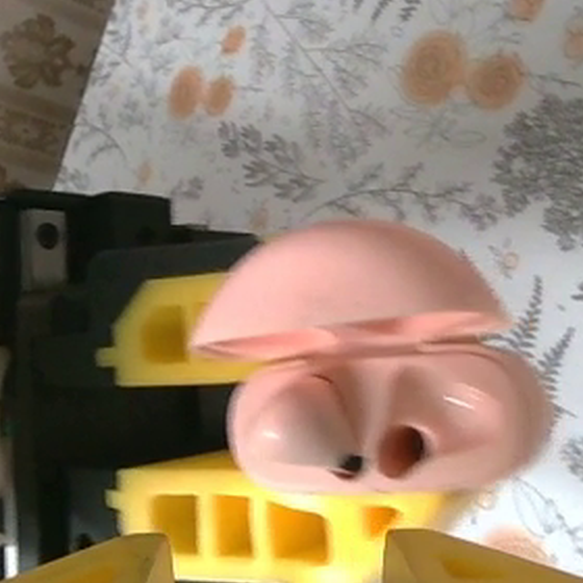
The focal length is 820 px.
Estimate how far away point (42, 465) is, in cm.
16.4
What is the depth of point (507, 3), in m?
0.400
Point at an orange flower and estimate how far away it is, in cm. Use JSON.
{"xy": [436, 61], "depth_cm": 42.5}
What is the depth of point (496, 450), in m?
0.118
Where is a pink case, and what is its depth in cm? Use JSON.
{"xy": [379, 394], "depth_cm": 12.2}
